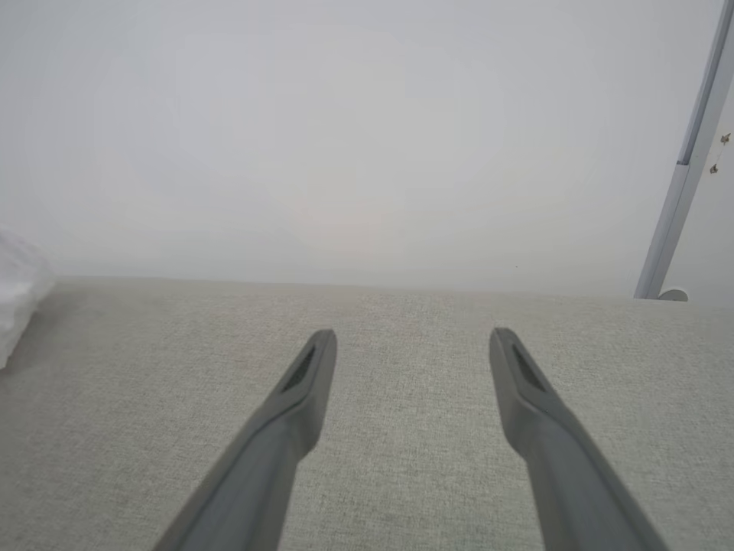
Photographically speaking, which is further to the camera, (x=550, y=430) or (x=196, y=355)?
(x=196, y=355)

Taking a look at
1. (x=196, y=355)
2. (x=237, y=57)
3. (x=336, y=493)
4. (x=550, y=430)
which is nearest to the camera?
(x=550, y=430)

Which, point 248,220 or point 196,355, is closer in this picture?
point 196,355

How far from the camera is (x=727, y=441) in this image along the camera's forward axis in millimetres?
199

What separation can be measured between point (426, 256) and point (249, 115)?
0.944 ft

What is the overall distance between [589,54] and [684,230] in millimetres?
280

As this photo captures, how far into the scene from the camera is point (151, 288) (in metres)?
0.437

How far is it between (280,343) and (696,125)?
1.763 feet

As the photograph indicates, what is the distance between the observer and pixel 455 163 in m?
0.459

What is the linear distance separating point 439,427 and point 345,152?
1.175ft

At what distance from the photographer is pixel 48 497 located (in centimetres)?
22.1

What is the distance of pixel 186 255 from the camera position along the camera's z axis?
60.1 cm

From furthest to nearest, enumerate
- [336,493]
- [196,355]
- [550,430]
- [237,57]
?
[237,57] > [196,355] > [336,493] > [550,430]

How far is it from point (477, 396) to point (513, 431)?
0.178m

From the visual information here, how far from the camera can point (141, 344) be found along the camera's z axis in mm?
341

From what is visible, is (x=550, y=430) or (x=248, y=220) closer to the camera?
(x=550, y=430)

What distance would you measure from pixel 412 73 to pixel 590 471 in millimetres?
446

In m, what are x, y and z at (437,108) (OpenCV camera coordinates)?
(0.082, -0.195, 0.434)

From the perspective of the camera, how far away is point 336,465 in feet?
0.713

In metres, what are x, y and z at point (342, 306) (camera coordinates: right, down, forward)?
(-0.023, 0.029, 0.361)

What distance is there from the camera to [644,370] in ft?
0.828

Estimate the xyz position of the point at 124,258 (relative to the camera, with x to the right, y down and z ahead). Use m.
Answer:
(-0.380, -0.027, 0.625)

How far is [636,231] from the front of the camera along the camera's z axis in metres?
0.452
